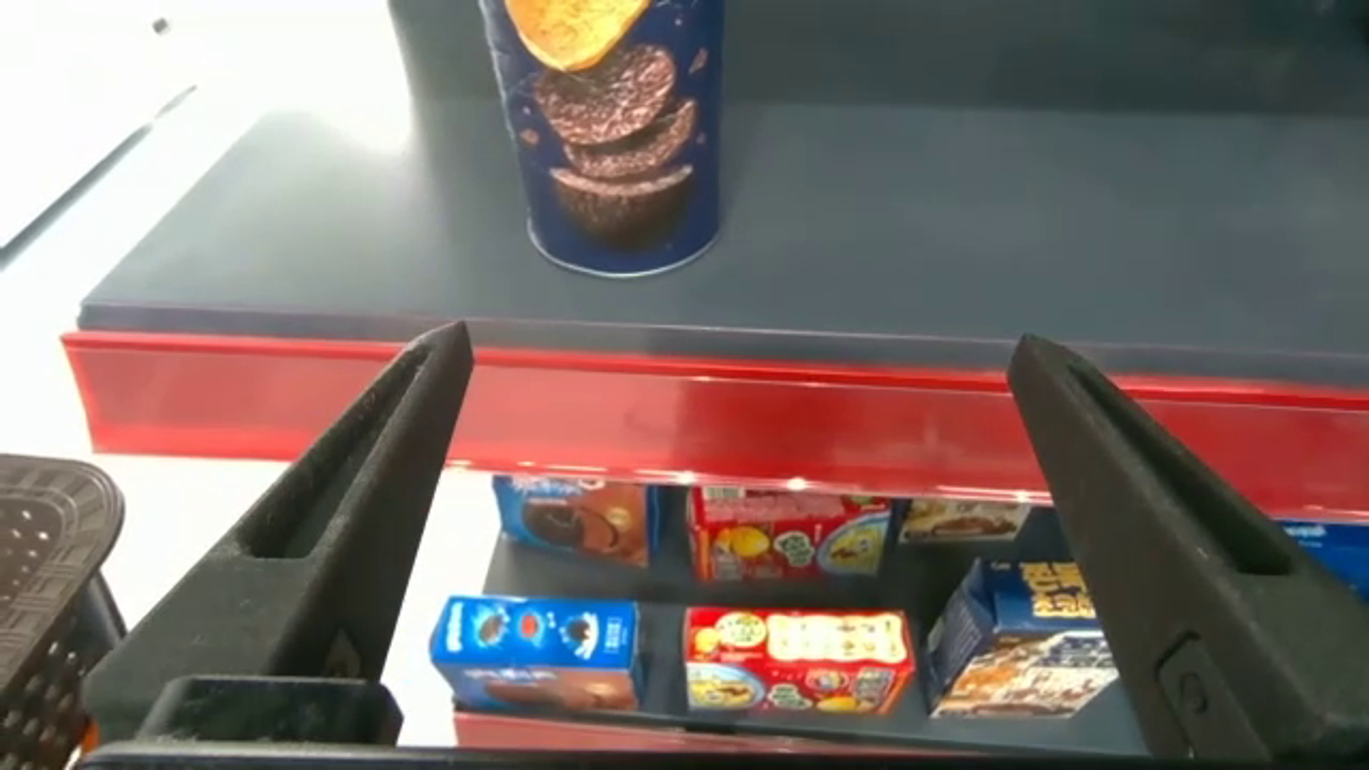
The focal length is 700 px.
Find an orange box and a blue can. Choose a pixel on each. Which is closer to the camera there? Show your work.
Orange box: pixel (773, 659), depth ≈ 46.3 cm
Blue can: pixel (606, 63), depth ≈ 17.5 cm
Depths: 17.5 < 46.3
Closer: blue can
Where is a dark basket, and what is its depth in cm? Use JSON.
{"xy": [58, 499], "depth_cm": 24.4}
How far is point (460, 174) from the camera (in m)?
0.27
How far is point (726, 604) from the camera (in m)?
0.57
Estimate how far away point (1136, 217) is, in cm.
23.8
